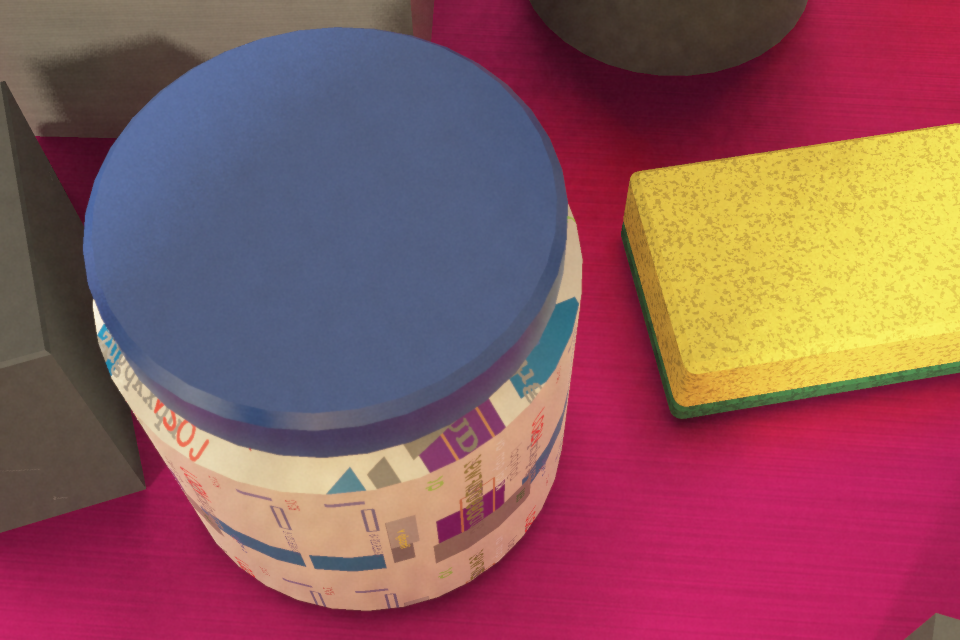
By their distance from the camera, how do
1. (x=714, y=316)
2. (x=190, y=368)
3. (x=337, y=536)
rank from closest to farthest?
(x=190, y=368), (x=337, y=536), (x=714, y=316)

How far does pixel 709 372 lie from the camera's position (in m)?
0.264

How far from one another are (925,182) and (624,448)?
9.7 cm

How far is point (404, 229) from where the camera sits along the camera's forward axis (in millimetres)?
198

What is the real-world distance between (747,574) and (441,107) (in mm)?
129

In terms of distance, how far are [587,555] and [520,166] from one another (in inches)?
4.13

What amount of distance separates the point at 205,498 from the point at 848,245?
157 millimetres

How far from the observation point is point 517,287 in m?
0.193

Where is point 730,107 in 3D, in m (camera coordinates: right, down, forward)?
(0.070, -0.060, 0.333)

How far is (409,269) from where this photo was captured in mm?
194

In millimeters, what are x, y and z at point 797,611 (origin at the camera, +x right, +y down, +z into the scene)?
(70, 65, 263)

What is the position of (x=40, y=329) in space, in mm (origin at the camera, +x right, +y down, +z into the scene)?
(-81, 2, 220)

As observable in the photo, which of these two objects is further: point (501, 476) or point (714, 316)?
point (714, 316)

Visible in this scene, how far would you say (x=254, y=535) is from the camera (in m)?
0.226

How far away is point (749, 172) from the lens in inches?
11.35

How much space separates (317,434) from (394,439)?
0.013 m

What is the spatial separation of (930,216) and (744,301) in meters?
0.052

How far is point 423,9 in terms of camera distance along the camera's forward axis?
12.44 inches

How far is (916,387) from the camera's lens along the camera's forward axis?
290mm

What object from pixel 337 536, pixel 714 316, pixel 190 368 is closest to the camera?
pixel 190 368

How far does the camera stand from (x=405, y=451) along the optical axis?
7.73 inches

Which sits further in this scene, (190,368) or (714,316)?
(714,316)
